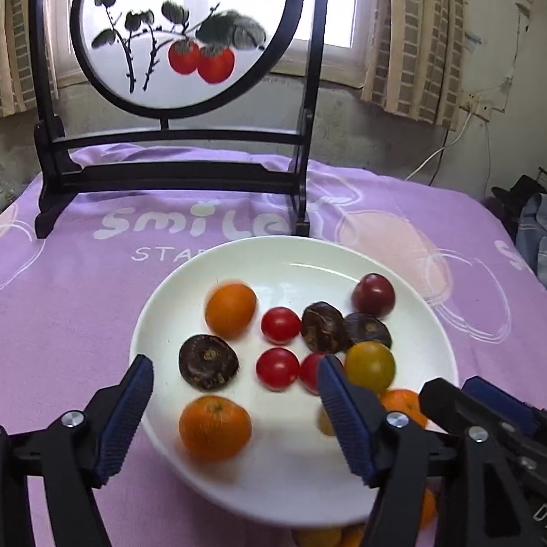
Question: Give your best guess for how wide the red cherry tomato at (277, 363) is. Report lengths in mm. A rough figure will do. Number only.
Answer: 29

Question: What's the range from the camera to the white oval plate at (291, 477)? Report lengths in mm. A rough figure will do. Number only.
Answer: 161

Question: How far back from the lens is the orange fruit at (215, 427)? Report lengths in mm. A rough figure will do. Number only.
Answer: 153

